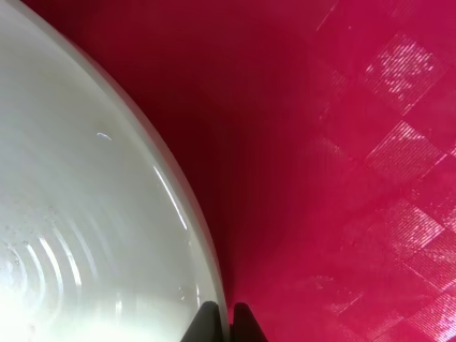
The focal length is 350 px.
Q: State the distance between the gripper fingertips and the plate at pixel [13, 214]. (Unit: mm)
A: about 73 millimeters
